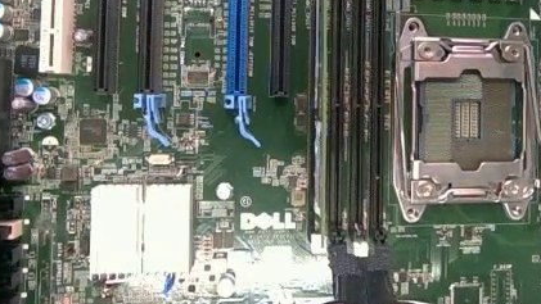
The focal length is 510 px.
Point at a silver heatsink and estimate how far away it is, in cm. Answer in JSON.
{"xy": [140, 226], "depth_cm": 23.2}
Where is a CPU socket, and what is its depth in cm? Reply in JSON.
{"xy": [464, 119], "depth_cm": 25.9}
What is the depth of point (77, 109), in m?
0.237
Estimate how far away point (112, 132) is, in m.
0.239
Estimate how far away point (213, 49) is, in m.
0.246
